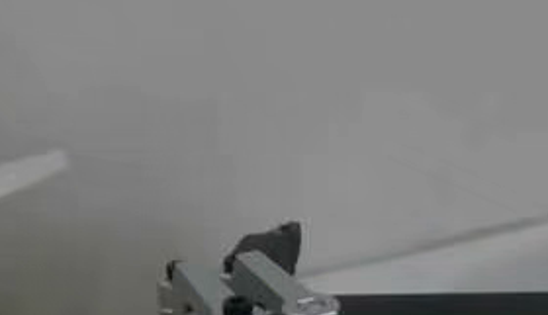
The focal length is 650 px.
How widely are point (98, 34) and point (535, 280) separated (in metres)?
0.507

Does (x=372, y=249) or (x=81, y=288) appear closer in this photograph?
(x=372, y=249)

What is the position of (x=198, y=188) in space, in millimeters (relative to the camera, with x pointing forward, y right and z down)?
(738, -78, 32)

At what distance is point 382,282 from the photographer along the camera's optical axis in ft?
2.100

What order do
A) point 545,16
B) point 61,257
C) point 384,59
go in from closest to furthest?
point 545,16
point 384,59
point 61,257

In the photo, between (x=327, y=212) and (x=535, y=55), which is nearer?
(x=535, y=55)

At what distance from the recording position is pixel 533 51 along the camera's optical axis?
0.604m

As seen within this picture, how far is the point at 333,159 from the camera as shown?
2.261ft

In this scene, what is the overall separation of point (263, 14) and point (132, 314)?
378mm

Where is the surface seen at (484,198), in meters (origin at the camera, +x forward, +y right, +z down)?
(0.657, 0.221, 0.044)

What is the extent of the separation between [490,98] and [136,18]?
381mm

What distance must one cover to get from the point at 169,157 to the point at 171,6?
0.163 meters

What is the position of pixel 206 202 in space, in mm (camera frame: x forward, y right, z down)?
(740, -69, 47)

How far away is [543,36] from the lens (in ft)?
1.958

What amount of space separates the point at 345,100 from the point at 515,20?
7.59 inches

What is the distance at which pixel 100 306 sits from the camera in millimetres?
807

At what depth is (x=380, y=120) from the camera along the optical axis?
66.4 centimetres

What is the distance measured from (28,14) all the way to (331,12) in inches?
13.02

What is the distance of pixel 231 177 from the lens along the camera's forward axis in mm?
724

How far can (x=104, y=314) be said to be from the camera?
31.83 inches

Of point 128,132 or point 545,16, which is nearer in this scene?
point 545,16

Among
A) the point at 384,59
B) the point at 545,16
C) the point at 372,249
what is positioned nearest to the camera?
the point at 545,16

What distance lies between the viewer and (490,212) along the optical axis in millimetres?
660
